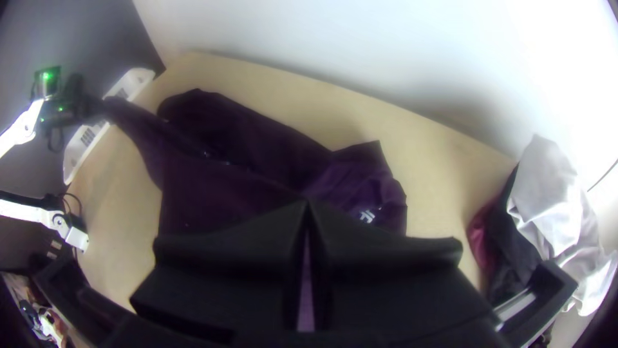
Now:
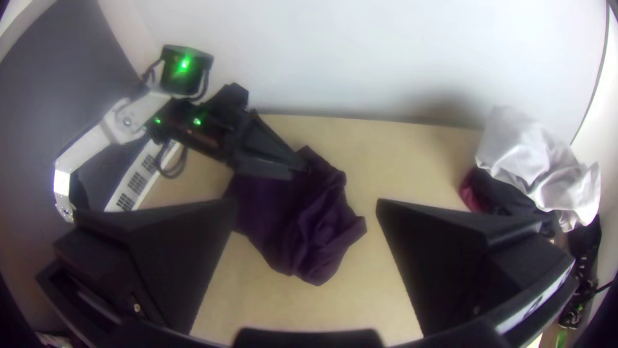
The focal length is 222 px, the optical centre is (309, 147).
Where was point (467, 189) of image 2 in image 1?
[478, 230]
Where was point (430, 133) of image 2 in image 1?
[449, 139]
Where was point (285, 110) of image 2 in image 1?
[276, 63]
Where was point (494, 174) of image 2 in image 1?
[520, 226]
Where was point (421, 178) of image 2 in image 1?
[426, 198]
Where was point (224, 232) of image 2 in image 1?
on the gripper
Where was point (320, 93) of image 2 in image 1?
[321, 51]
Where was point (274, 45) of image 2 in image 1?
out of view
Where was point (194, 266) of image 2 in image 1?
on the gripper
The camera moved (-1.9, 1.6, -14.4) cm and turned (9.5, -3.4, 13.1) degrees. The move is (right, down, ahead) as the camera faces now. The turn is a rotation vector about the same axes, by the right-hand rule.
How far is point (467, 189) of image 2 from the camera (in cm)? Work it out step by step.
Same point in image 1: (478, 230)
Lens distortion: too large to triangulate
Depth by eye ~ 35.0 cm
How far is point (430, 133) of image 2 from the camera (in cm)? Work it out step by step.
Same point in image 1: (449, 139)
Lens distortion: too large to triangulate
Depth by eye ~ 49.5 cm
